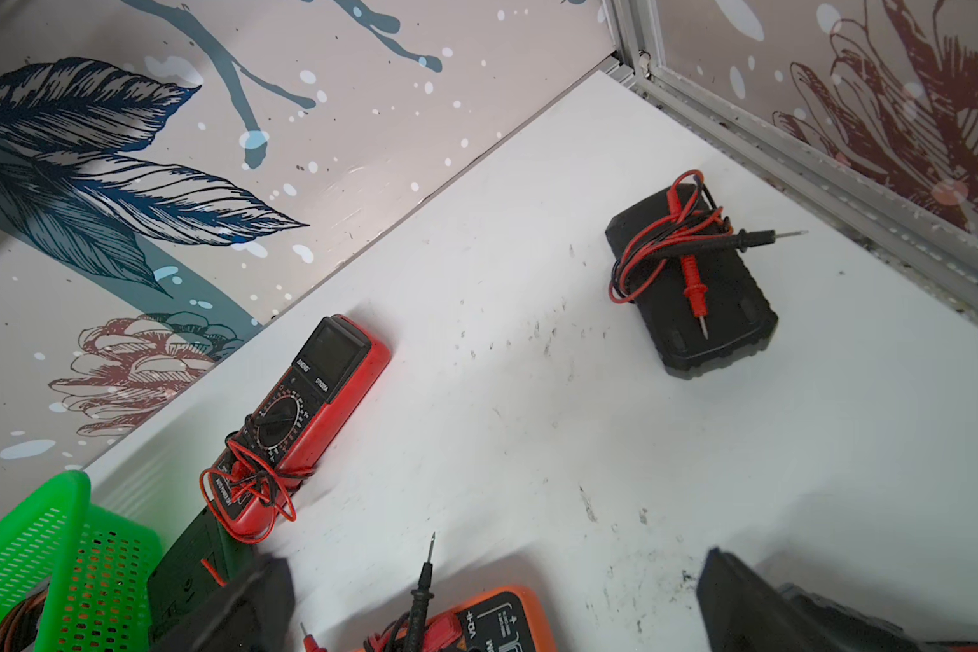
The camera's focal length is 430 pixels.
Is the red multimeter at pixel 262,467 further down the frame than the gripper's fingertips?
No.
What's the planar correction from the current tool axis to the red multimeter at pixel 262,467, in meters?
Move the gripper 0.194 m to the left and 0.168 m down.
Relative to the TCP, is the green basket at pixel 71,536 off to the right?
no
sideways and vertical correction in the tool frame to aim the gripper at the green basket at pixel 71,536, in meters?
To center the green basket at pixel 71,536 on the tool axis, the gripper moves 0.335 m to the left and 0.200 m down.
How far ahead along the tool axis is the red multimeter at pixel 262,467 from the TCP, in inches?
Still 8.2 in.
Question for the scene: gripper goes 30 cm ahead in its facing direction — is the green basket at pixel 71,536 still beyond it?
no
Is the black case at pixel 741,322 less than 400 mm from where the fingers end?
yes
